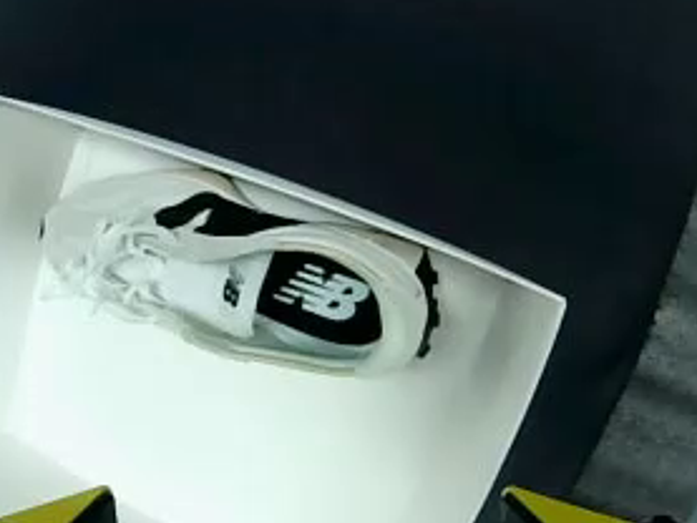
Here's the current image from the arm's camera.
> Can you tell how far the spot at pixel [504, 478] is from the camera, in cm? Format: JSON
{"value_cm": 36.6}
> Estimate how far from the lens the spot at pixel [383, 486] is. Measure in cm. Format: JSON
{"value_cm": 37.7}
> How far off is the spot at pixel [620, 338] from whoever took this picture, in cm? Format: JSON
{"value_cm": 35.4}
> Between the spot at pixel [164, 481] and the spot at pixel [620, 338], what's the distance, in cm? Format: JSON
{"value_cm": 38.1}
